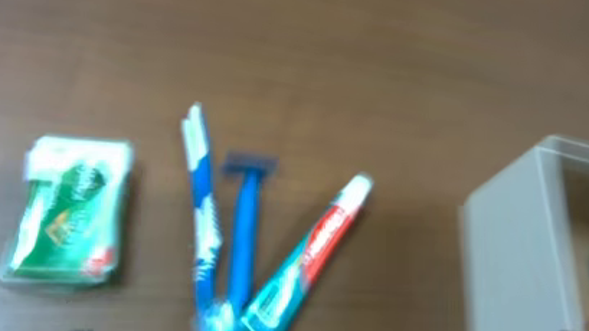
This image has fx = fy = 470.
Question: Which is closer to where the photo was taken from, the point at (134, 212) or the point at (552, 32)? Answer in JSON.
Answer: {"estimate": "point at (134, 212)"}

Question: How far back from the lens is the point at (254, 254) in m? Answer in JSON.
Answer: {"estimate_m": 0.328}

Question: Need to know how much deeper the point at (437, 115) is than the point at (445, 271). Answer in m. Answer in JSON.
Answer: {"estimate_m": 0.076}

